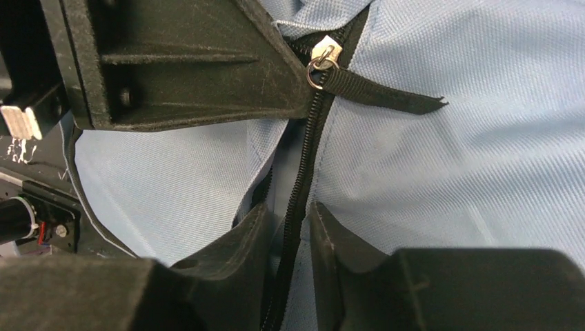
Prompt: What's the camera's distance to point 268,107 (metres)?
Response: Estimated at 0.121 metres.

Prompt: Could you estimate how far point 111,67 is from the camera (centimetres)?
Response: Looks like 8.8 centimetres.

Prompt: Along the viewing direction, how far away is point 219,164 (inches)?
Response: Its depth is about 7.2 inches.

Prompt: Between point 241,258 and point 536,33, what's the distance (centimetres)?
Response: Just about 12.1 centimetres.

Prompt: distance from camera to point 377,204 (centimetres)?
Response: The depth is 13.1 centimetres.

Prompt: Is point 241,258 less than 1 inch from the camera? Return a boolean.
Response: False

